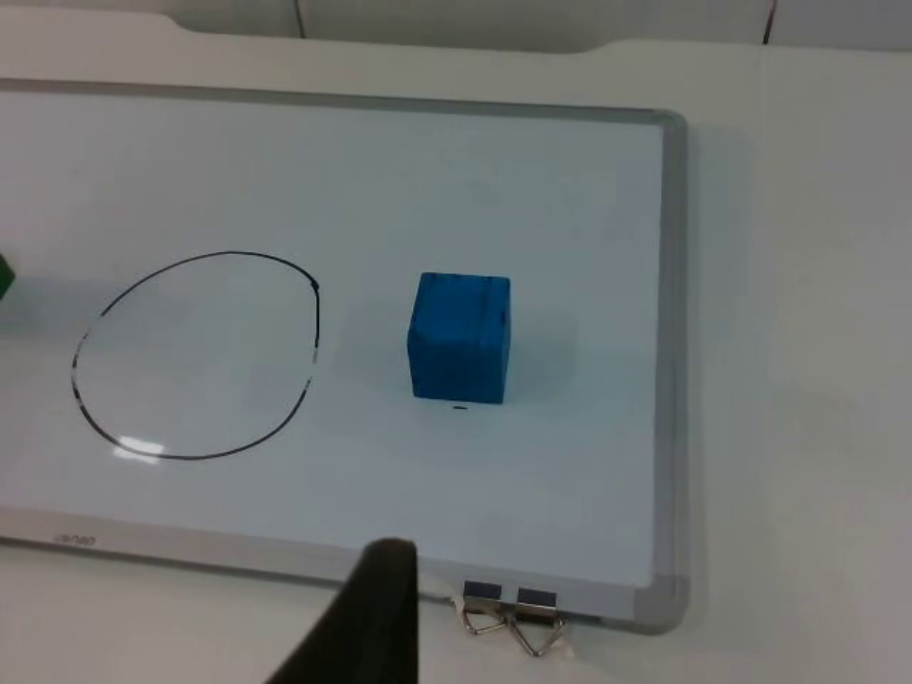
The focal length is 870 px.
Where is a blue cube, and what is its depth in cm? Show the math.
Position in the image: (459, 338)
Opposite edges: (454, 400), (463, 275)
Span in the image = sqrt((463 - 454)^2 + (400 - 275)^2) = 125 px
Actual span: about 6.7 cm
Distance = focal length * actual span / span in the image = 870 * 6.7 / 125 = 46.6 cm
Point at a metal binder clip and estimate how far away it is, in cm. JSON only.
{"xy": [499, 622], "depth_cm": 39.6}
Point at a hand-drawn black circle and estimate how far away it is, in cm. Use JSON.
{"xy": [193, 356], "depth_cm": 50.5}
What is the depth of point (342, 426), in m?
0.466
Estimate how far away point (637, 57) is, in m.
0.684
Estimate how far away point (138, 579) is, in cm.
42.2
